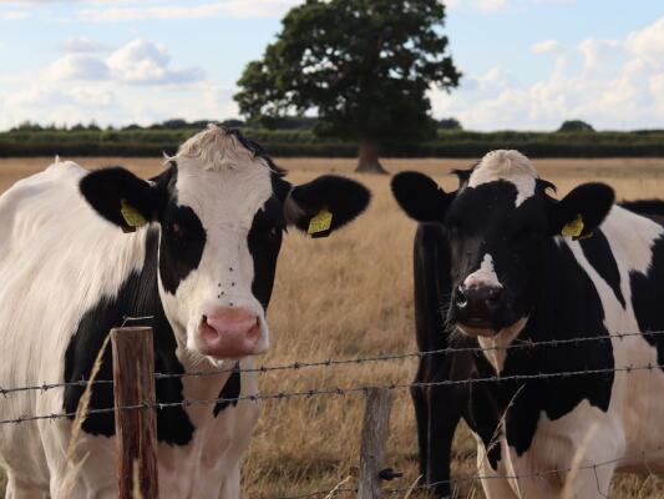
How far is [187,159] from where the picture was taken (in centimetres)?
435

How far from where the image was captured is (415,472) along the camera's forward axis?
6772mm

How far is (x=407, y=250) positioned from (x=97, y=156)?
45.6 metres

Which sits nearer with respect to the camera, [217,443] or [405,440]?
[217,443]

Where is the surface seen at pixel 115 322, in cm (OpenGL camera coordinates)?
(-82, -28, -440)

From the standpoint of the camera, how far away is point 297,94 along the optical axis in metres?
51.7

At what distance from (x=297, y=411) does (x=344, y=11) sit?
4743 cm

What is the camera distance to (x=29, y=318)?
5077 mm

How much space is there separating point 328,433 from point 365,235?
34.0ft

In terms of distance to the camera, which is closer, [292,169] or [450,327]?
[450,327]

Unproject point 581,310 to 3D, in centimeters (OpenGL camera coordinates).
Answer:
(110, -27, -509)

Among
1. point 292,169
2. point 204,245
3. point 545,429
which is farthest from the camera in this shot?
point 292,169

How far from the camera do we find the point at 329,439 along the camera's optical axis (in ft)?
22.7

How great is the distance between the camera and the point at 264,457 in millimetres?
6561

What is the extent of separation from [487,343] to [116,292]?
1615 millimetres

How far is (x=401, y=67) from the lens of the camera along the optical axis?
52.5 m

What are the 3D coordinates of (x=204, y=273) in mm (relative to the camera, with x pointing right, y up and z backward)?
(-432, -83, -3942)

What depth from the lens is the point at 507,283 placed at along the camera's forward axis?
4657 mm

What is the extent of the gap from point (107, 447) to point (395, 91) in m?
48.6

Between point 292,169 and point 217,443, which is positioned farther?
point 292,169

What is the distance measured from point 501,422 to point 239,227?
4.39 feet

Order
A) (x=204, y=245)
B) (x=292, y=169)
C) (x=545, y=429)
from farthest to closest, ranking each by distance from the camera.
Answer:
(x=292, y=169)
(x=545, y=429)
(x=204, y=245)

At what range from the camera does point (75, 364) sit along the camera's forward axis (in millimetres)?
4382
